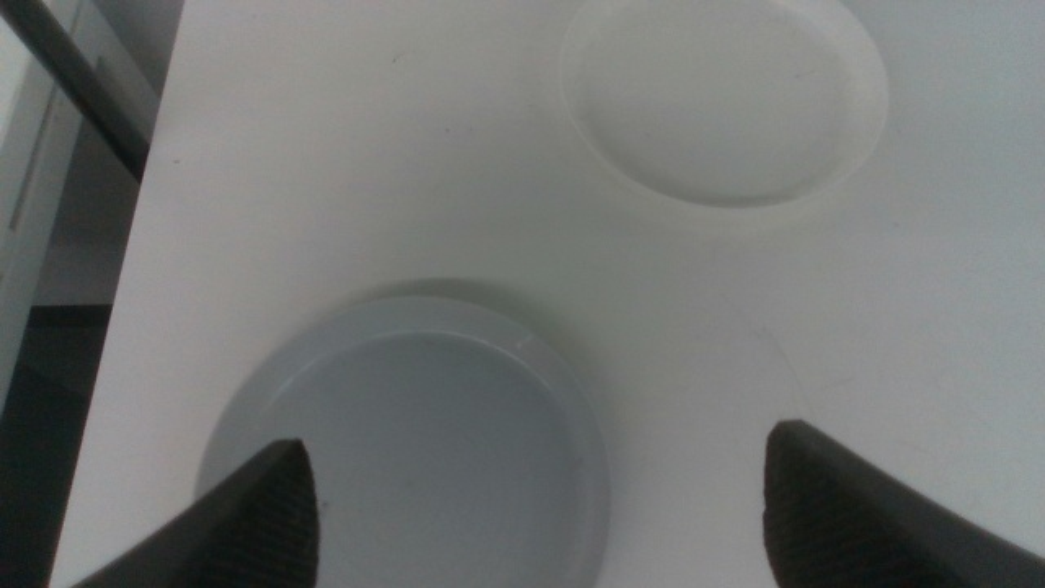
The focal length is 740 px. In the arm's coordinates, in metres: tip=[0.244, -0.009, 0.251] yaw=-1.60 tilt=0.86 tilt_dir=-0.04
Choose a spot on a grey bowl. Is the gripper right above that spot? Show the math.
Grey bowl: pixel (415, 441)
Where the gripper would land: below the image
Gap right in the image: about -0.056 m
Gap up in the image: about 0.074 m
Image right, in the arm's axes = (cos(yaw), sin(yaw)) = (cos(-1.60), sin(-1.60)) = (-0.029, -1.000)
Image up, in the arm's axes = (-sin(yaw), cos(yaw)) = (1.000, -0.029)
Move = gap right * image right + gap up * image up = -0.056 * (-0.029, -1.000) + 0.074 * (1.000, -0.029) = (0.076, 0.054) m
Target = tip + move = (0.244, -0.009) + (0.076, 0.054) = (0.320, 0.045) m
Length of the move = sqrt(0.076^2 + 0.054^2) = 0.093 m
Lined up (within 0.02 m)? 0.093 >= 0.02, so no
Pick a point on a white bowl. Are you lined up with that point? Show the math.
White bowl: pixel (729, 98)
Where the gripper would land: below the image
Gap right in the image: about 0.126 m
Gap up in the image: about 0.277 m
Image right, in the arm's axes = (cos(yaw), sin(yaw)) = (cos(-1.60), sin(-1.60)) = (-0.029, -1.000)
Image up, in the arm's axes = (-sin(yaw), cos(yaw)) = (1.000, -0.029)
Move = gap right * image right + gap up * image up = 0.126 * (-0.029, -1.000) + 0.277 * (1.000, -0.029) = (0.273, -0.134) m
Target = tip + move = (0.244, -0.009) + (0.273, -0.134) = (0.517, -0.143) m
Length of the move = sqrt(0.273^2 + (-0.134)^2) = 0.304 m
Lined up (within 0.02 m)? 0.304 >= 0.02, so no
